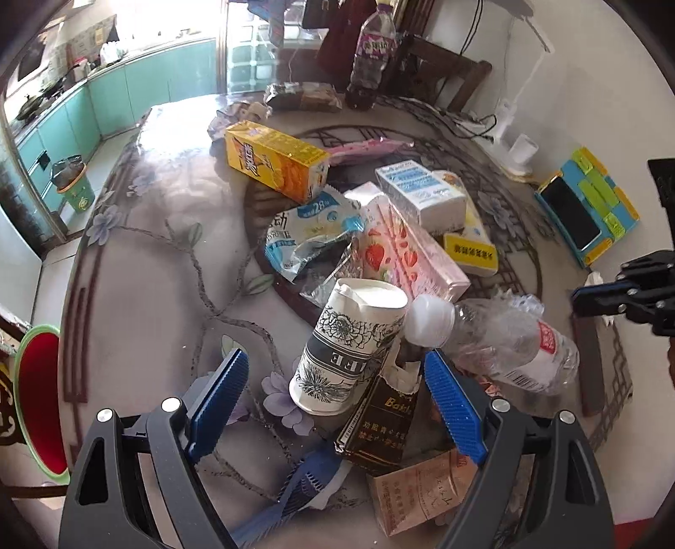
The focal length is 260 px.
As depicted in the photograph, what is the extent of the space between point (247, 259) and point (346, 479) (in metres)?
0.206

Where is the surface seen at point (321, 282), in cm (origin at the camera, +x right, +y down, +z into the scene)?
(-1.5, -0.2, 23.0)

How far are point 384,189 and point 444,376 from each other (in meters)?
0.219

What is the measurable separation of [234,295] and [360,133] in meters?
0.347

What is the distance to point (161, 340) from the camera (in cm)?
17.8

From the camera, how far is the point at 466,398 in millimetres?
74

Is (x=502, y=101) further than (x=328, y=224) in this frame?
Yes

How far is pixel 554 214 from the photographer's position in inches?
15.53

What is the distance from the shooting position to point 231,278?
219 mm

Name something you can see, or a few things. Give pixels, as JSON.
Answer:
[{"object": "tall upright bottle", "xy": [371, 55]}]

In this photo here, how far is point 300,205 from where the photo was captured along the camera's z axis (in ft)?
0.904

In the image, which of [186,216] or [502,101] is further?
[502,101]

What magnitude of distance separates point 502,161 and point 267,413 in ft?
2.083

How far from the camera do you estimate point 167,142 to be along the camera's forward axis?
312mm

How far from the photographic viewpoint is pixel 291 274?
8.39 inches

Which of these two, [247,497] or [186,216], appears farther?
[186,216]

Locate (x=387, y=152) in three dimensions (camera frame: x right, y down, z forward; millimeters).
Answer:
(69, -183, 324)

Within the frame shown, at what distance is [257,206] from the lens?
10.48 inches
